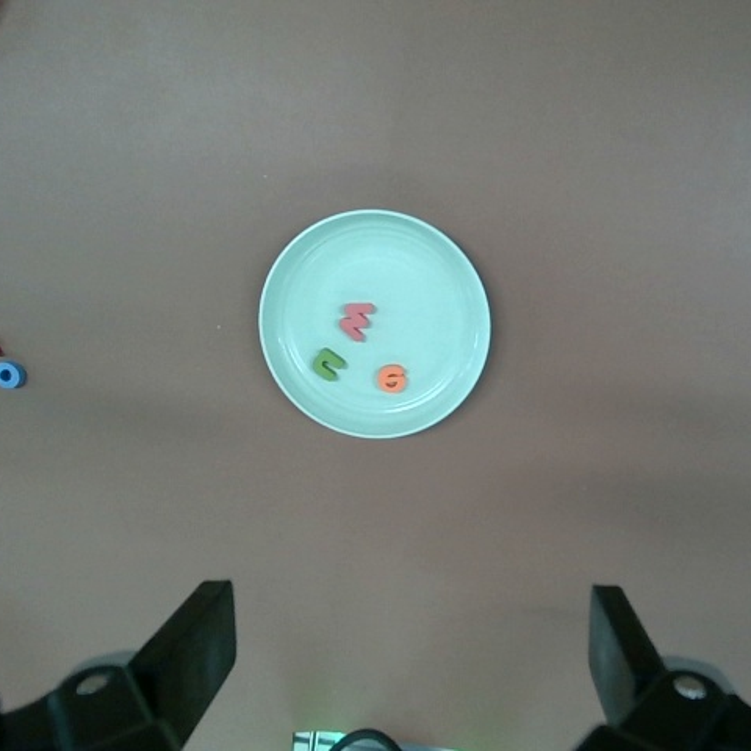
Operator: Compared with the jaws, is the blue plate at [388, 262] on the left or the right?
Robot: Left
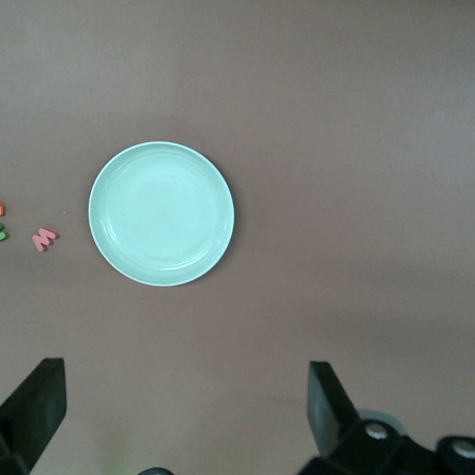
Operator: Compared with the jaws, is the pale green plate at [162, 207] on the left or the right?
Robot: Left
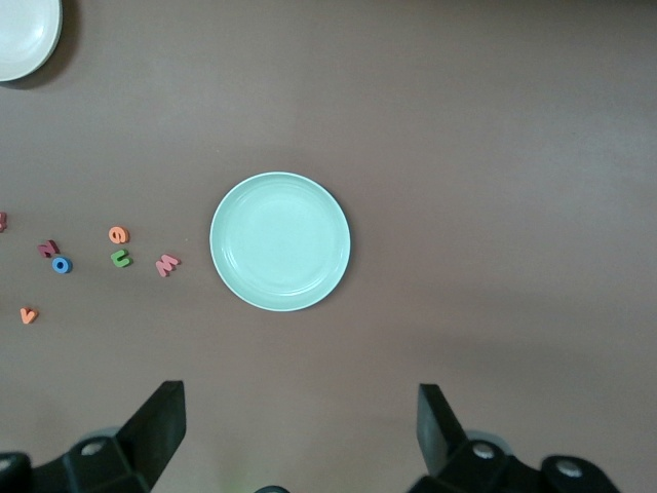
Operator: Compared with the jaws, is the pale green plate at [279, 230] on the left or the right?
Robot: Left
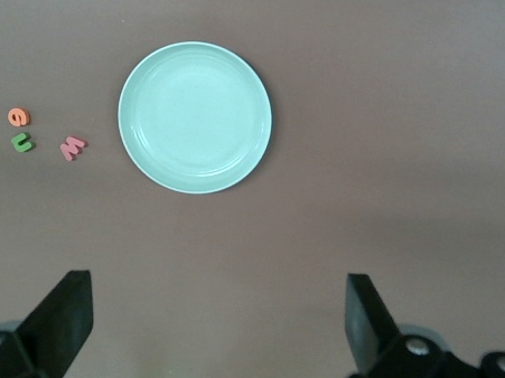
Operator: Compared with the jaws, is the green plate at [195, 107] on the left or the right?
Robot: Left
